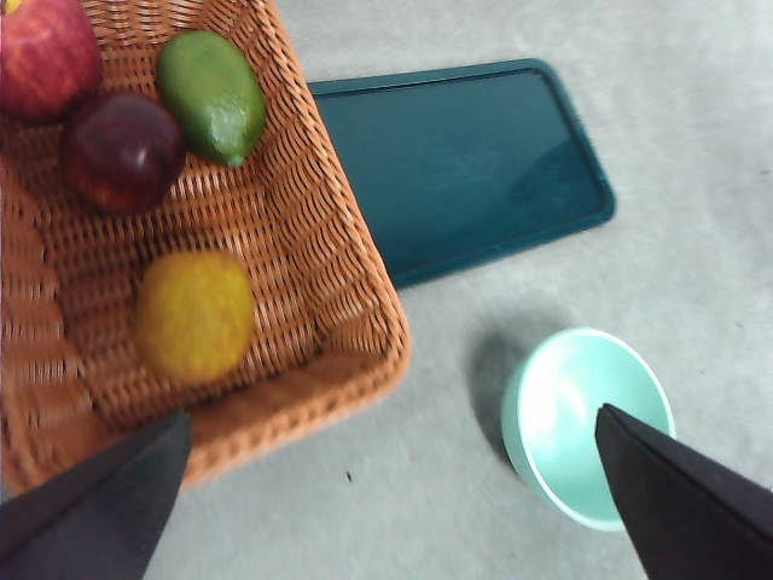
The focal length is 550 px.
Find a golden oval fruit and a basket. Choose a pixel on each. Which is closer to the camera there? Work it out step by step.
Golden oval fruit: pixel (195, 315), depth ≈ 27.3 cm
Basket: pixel (327, 260), depth ≈ 32.9 cm
Depths: 27.3 < 32.9
Closer to the camera: golden oval fruit
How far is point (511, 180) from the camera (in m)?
0.449
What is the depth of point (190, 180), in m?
0.343
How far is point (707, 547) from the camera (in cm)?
8.5
